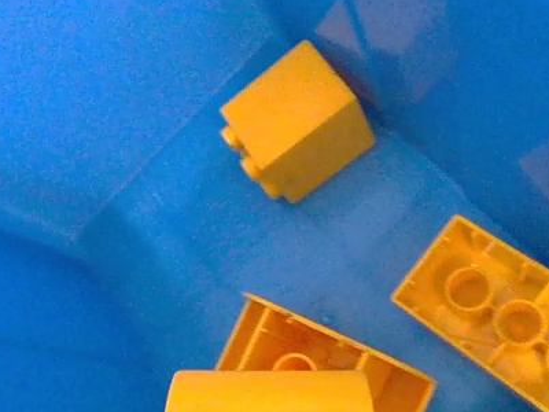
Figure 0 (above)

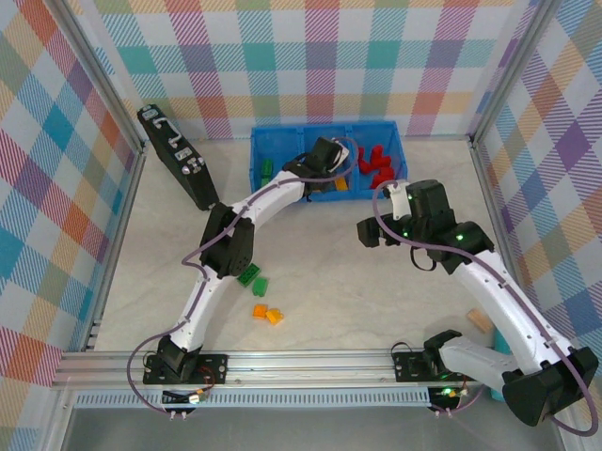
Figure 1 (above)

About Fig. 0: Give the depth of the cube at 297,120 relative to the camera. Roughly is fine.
~174 mm
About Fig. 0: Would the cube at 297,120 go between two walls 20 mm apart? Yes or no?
No
